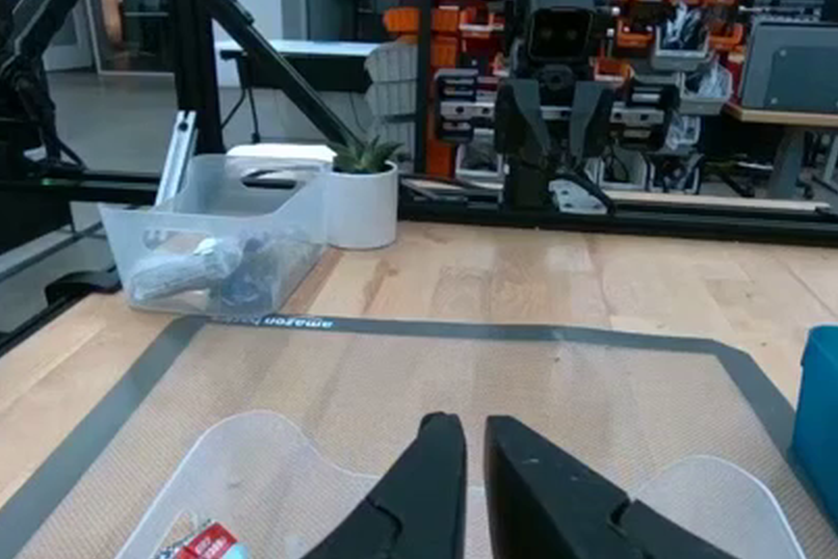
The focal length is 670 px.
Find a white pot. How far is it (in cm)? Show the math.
Location: (360, 194)
Endpoints: (361, 175), (361, 248)
Span in pixels = 248 - 175 = 73 px
Actual span ~ 7.0 cm
Distance from the camera = focal length * actual span / span in pixels = 670 * 7.0 / 73 = 64.2 cm
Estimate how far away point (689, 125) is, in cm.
218.9
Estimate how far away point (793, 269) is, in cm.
65.9
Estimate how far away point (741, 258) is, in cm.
67.8
